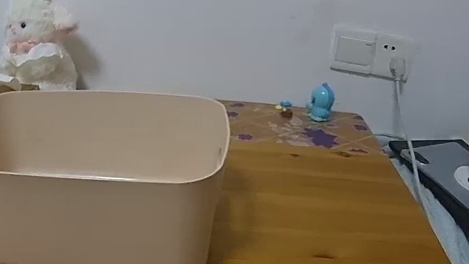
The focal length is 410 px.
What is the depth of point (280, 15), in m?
0.730
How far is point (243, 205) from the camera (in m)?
0.490
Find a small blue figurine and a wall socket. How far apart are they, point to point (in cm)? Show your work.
Small blue figurine: pixel (320, 103), depth ≈ 72.6 cm
Wall socket: pixel (360, 51), depth ≈ 74.0 cm
Difference across the image ≈ 15.1 cm
Depth difference = 74.0 - 72.6 = 1.4 cm
Straight-line distance = sqrt(difference across the image^2 + depth difference^2) = sqrt(15.1^2 + 1.4^2) = 15.2 cm
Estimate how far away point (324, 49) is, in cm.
75.3
